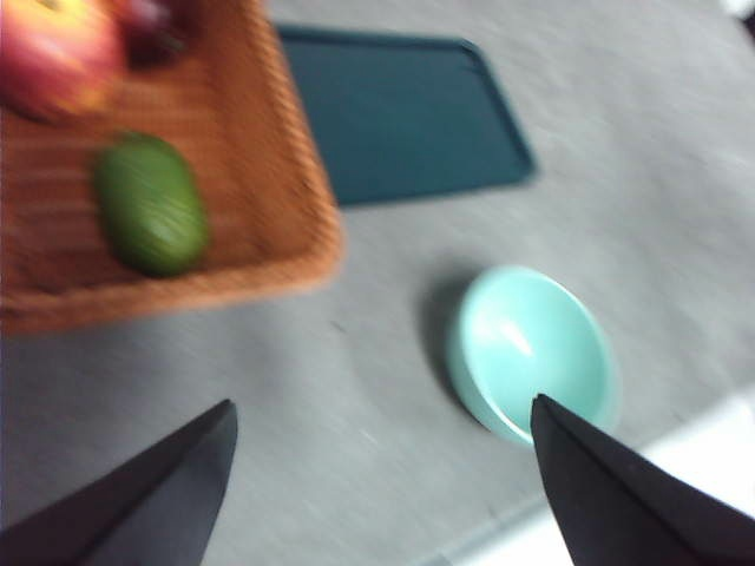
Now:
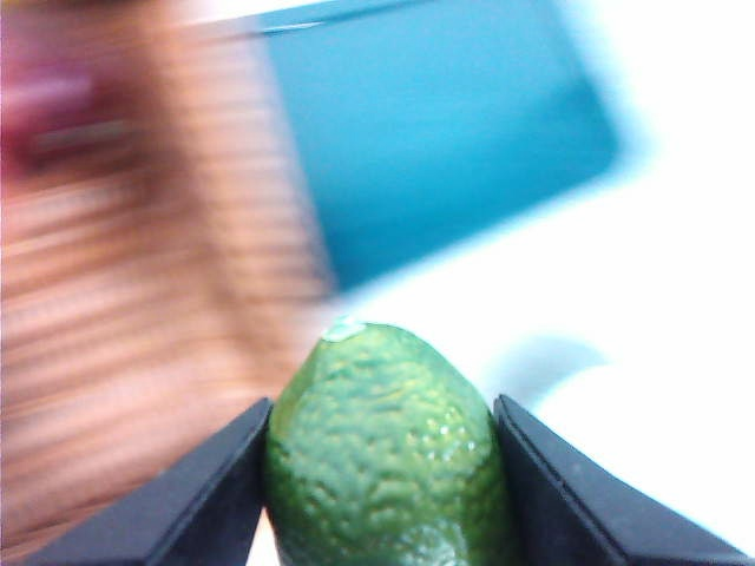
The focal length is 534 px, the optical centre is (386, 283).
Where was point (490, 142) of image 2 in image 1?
[434, 136]
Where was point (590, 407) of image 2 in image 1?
[493, 318]
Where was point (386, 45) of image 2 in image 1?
[370, 62]
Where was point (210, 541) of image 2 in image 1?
on the gripper
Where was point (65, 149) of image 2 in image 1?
[165, 48]
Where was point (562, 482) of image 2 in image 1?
on the gripper
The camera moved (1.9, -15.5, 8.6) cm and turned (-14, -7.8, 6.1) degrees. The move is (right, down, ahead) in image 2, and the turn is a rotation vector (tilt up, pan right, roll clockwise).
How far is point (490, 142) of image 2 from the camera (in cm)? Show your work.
In image 1: (434, 136)
Lens distortion: small
With the camera's turn undone = (434, 136) rotated by (14, 7.8, -6.1) degrees = (493, -32)
Shift in y = -32 - 142 = -174 px
Pixels from centre = -32 - 283 = -315 px
Depth = (focal length * move down - pixels from centre * move ahead) / shift = (534 * (-15.5) - (-315) * 8.6) / (-174) = (-8277 - (-2709)) / (-174) = -5568 / (-174) = 32.0 cm
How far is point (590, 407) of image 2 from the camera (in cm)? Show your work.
In image 1: (493, 318)
Lens distortion: small
With the camera's turn undone = (493, 318) rotated by (14, 7.8, -6.1) degrees = (570, 169)
Shift in y = 169 - 407 = -238 px
Pixels from centre = 169 - 283 = -114 px
Depth = (focal length * move down - pixels from centre * move ahead) / shift = (534 * (-15.5) - (-114) * 8.6) / (-238) = (-8277 - (-980.4)) / (-238) = -7296.6 / (-238) = 30.7 cm
